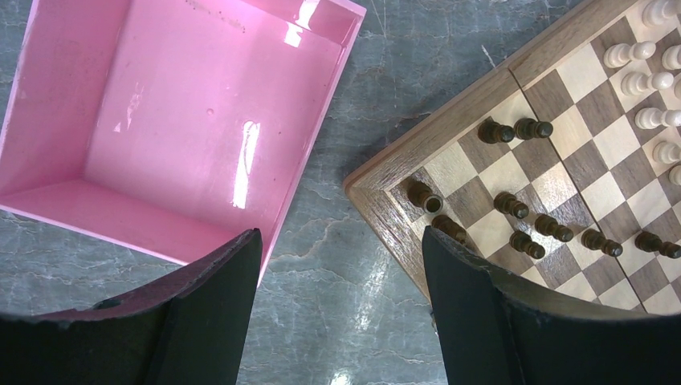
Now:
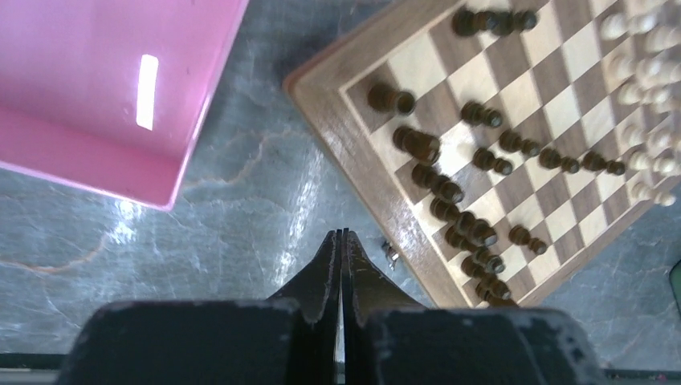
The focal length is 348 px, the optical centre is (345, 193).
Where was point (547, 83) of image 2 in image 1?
[581, 172]
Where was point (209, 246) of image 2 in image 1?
[285, 306]
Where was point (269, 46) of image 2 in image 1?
[333, 157]
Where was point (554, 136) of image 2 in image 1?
[596, 219]
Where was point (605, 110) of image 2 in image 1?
[655, 191]
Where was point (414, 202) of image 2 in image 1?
hidden
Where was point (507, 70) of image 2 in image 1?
[537, 164]
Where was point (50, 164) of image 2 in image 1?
[189, 254]
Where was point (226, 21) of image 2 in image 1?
[301, 143]
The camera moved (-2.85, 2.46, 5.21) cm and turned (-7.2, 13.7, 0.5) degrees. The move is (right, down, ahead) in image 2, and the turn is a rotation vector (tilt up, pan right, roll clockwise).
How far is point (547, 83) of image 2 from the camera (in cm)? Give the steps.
Same point in image 1: (581, 172)
Lens distortion: small
Corrected for the turn = (581, 172) rotated by (7.2, -13.7, -0.5) degrees = (477, 131)
Disparity in x = 477 - 547 = -70 px
Pixels from centre = 477 - 345 = 132 px
Depth = (focal length × move right - pixels from centre × move ahead) / disparity = (348 × (-2.85) - 132 × 5.21) / (-70) = (-991.8 - 687.72) / (-70) = -1679.52 / (-70) = 24.0 cm
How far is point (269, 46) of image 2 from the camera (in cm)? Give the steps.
Same point in image 1: (333, 157)
Lens distortion: small
Corrected for the turn = (333, 157) rotated by (7.2, -13.7, -0.5) degrees = (245, 110)
Disparity in y = 110 - 46 = 64 px
Pixels from centre = 110 - 193 = -83 px
Depth = (focal length × move down - pixels from centre × move ahead) / disparity = (348 × 2.46 - (-83) × 5.21) / 64 = (856.08 - (-432.43)) / 64 = 1288.51 / 64 = 20.1 cm
